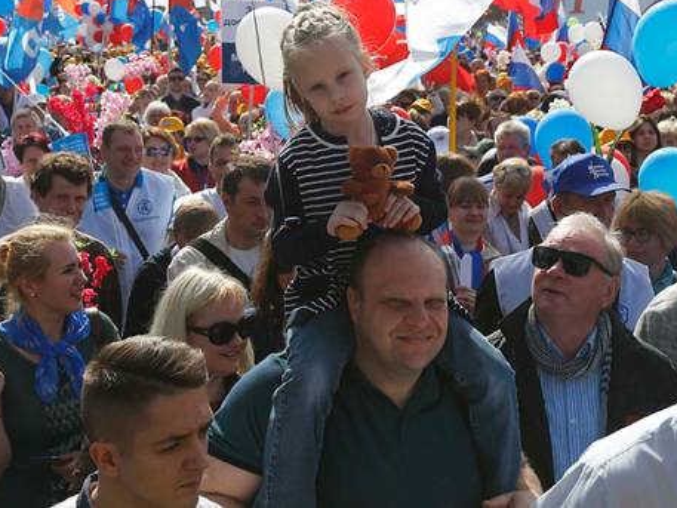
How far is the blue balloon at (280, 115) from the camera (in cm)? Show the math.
Endpoints: (266, 94), (294, 133)
Actual size ≈ 32.4 cm
Size in the image = √((294 - 266)² + (133 - 94)²) = 48 px
Focal length ≈ 1460 px
Depth = focal length × actual size / size in the image = 1460 × 32.4 / 48 = 985.5 cm
